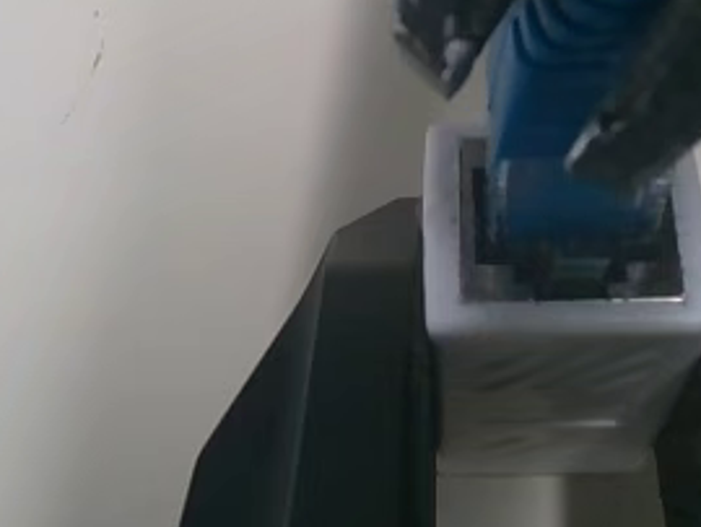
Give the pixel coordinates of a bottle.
There isn't a bottle in this view.
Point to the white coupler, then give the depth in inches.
[564, 299], 2.7 in
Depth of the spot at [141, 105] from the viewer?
The depth is 4.9 in.
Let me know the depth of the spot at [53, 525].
Close to 4.1 in.
